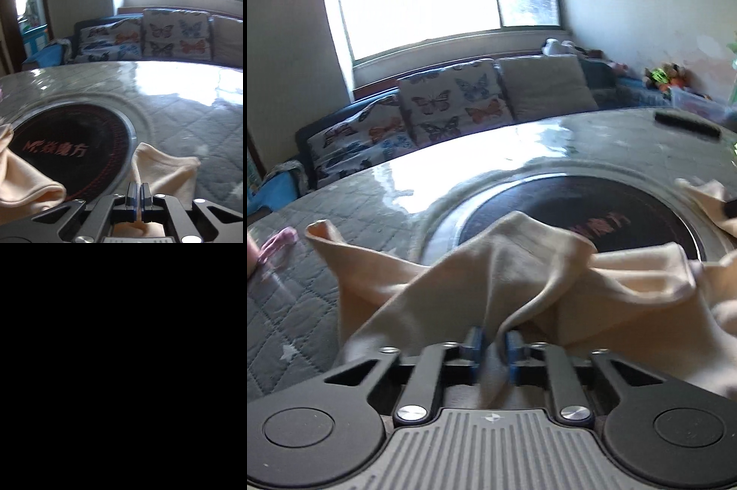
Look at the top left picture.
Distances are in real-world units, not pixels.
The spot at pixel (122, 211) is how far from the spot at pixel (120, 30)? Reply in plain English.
Roughly 177.1 cm.

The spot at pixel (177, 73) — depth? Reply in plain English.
Close to 40.2 cm.

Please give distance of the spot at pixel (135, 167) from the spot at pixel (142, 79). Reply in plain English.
Close to 25.5 cm.

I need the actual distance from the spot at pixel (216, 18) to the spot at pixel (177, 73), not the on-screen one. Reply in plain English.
They're about 147.6 cm apart.

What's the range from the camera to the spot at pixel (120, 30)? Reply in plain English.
The camera is 159.5 cm from the spot at pixel (120, 30).

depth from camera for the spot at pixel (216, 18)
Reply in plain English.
The spot at pixel (216, 18) sits about 134.0 cm away.

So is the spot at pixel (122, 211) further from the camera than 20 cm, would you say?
no

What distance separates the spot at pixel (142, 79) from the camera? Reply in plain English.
It's 38.8 cm away.

